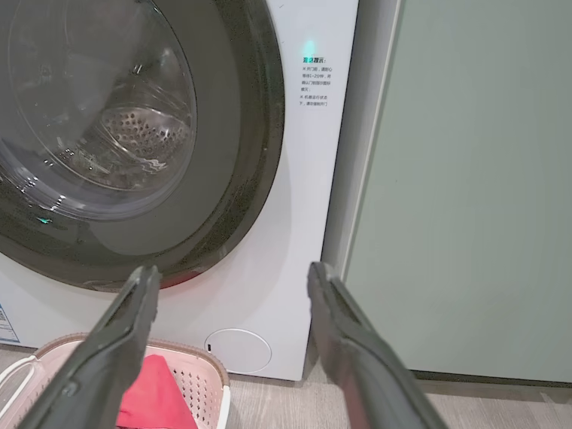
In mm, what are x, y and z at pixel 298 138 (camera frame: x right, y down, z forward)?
(13, -83, 418)

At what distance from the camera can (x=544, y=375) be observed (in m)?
0.63

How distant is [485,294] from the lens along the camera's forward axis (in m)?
0.54

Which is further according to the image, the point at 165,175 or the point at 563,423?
the point at 563,423

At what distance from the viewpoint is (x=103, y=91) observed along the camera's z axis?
0.42m

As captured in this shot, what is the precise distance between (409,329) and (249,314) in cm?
23.9

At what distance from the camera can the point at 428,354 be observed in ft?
1.99

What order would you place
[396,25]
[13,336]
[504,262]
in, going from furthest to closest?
[13,336] → [504,262] → [396,25]

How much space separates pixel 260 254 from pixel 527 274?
0.35 meters

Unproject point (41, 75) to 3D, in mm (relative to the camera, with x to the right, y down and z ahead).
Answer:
(-297, -170, 407)

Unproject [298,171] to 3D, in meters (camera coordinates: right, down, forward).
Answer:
(0.013, -0.049, 0.439)

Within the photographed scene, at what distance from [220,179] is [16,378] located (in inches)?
15.52

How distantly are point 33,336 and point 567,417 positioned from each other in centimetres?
95.5

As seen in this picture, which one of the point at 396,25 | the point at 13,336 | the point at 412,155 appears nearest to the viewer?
the point at 396,25

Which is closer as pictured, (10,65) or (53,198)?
(10,65)

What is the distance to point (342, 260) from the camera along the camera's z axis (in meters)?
0.52

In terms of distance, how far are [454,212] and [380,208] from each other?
8.7cm

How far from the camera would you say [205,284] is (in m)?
0.53

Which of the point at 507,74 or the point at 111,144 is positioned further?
the point at 111,144

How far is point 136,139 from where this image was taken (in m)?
0.45

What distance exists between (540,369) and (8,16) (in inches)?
34.88

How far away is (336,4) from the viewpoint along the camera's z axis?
13.86 inches

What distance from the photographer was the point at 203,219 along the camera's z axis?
43.5 cm
